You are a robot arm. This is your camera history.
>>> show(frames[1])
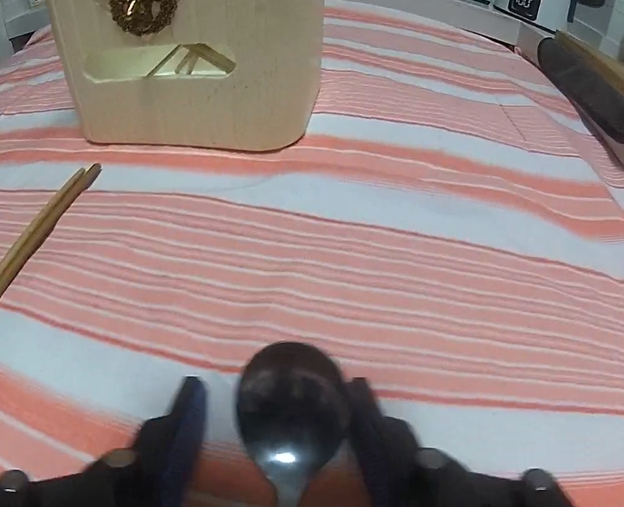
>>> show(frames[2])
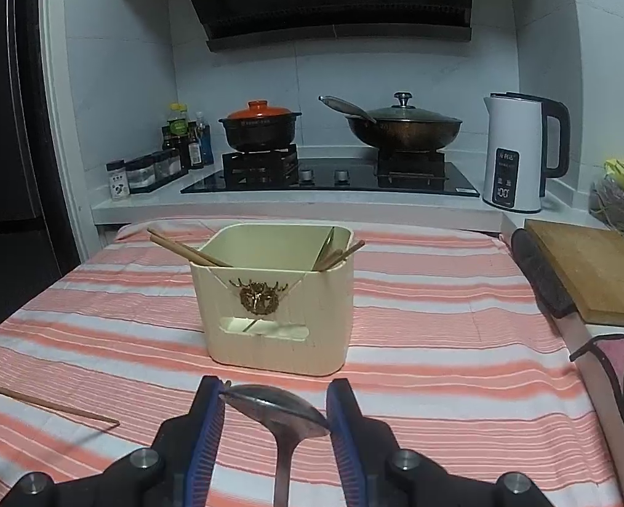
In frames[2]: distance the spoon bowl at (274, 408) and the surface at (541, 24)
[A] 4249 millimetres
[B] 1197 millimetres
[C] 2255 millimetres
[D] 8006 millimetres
[B] 1197 millimetres
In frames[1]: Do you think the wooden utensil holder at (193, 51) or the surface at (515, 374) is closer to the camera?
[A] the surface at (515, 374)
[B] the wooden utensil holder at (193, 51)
[A] the surface at (515, 374)
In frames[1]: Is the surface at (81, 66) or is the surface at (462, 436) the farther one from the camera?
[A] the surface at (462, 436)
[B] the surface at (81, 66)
[B] the surface at (81, 66)
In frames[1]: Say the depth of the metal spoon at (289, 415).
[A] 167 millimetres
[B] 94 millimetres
[B] 94 millimetres
